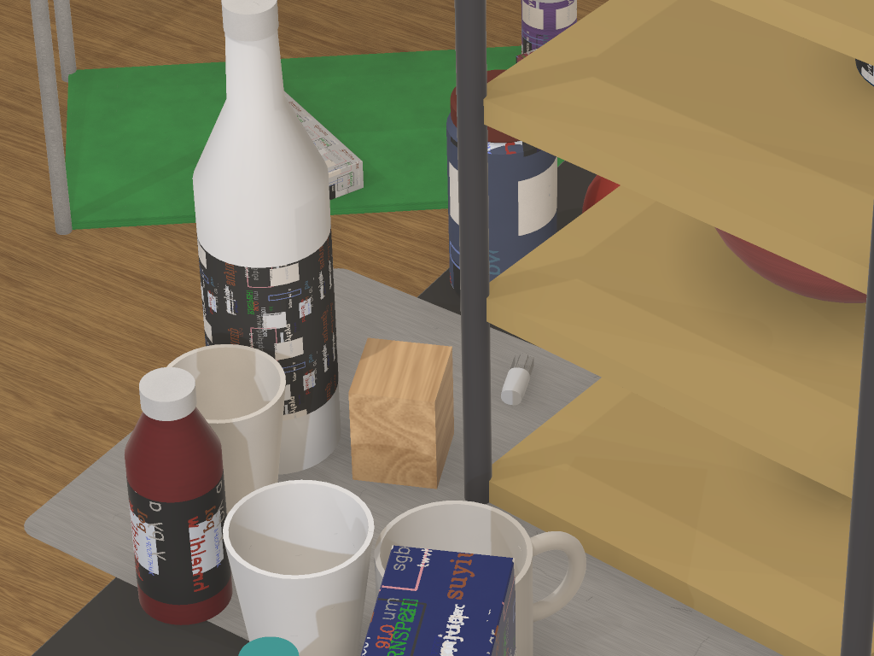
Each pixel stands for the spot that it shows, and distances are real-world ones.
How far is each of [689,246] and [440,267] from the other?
63.57 inches

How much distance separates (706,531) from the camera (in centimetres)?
185.7

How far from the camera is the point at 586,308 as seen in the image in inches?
71.14

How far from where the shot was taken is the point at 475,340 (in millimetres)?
1830

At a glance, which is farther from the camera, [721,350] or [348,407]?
[348,407]

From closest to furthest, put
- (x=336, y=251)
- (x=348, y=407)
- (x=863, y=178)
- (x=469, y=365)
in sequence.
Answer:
1. (x=863, y=178)
2. (x=469, y=365)
3. (x=348, y=407)
4. (x=336, y=251)

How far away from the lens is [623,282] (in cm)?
182.6

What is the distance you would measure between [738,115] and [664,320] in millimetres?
136

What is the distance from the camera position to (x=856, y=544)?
1.702 meters

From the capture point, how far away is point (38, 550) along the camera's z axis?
311.4cm

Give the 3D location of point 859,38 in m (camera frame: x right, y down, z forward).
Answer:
(0.198, -0.135, 1.541)

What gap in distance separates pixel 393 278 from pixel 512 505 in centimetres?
156.4

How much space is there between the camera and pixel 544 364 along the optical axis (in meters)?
2.007

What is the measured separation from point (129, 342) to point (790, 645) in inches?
65.59

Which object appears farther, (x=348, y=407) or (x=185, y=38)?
(x=185, y=38)

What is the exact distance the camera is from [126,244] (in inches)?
137.96

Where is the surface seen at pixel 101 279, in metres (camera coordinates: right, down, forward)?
(-0.351, -0.050, 3.455)

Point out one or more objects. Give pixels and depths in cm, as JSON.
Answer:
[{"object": "bottle", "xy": [177, 503], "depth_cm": 177.4}, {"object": "plug", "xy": [517, 379], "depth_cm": 197.6}]
